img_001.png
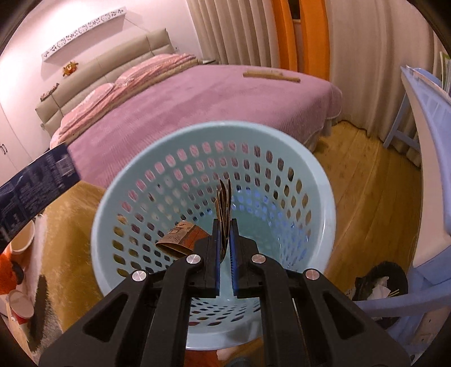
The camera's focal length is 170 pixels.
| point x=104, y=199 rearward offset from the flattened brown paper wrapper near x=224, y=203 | 6 centimetres |
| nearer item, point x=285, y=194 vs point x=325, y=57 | point x=285, y=194 |
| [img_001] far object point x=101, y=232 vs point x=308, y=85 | point x=308, y=85 |
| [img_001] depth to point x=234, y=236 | 10 centimetres |
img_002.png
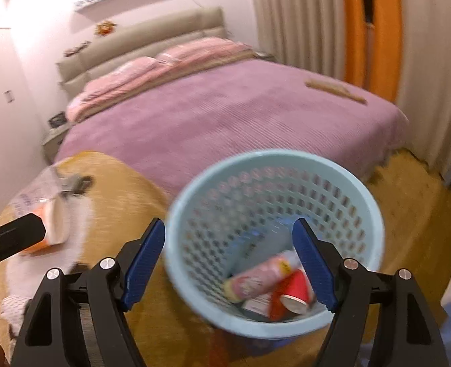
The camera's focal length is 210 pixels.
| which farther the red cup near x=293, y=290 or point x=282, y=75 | point x=282, y=75 |
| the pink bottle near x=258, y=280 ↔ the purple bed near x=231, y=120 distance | 62 centimetres |
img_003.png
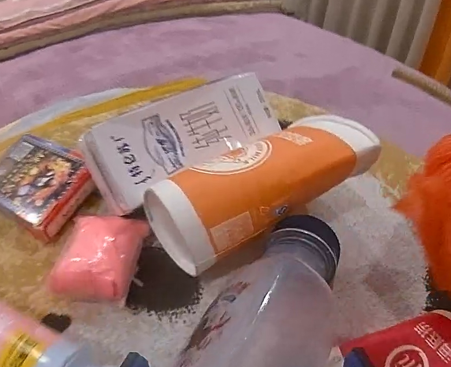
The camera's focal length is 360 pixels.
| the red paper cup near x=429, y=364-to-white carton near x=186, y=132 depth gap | 12 centimetres |
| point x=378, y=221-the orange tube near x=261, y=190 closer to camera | the orange tube near x=261, y=190 |
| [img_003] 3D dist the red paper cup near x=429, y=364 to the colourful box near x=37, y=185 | 24 centimetres |
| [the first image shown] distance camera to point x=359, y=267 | 57 centimetres |
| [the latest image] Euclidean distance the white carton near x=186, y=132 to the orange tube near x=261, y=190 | 8 centimetres |
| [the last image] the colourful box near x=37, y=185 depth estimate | 21 centimetres |
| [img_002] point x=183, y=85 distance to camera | 130 centimetres |
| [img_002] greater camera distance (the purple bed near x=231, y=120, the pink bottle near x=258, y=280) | the purple bed |
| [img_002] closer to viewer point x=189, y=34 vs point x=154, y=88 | point x=154, y=88 |
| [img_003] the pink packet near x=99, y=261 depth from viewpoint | 17 centimetres |
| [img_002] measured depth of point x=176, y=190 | 55 centimetres |
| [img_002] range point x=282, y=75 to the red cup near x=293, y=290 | 122 centimetres |
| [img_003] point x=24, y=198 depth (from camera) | 21 centimetres |
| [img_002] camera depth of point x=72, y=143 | 100 centimetres |
